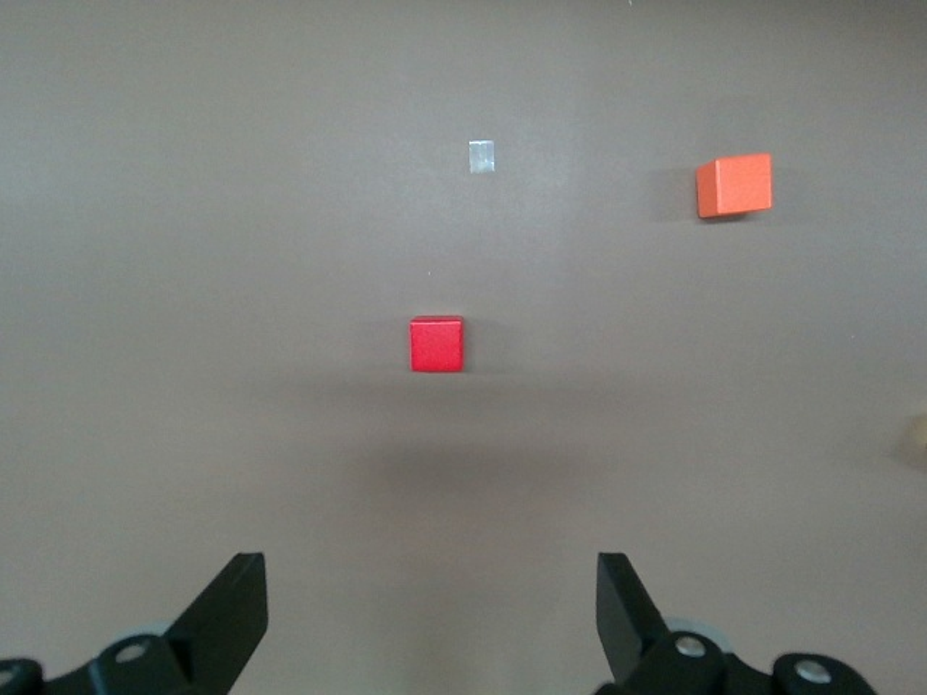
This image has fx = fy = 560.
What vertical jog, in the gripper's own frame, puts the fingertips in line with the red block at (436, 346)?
up by 3.6 centimetres
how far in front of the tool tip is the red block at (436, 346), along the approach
37.6 centimetres
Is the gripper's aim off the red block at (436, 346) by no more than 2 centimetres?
nope
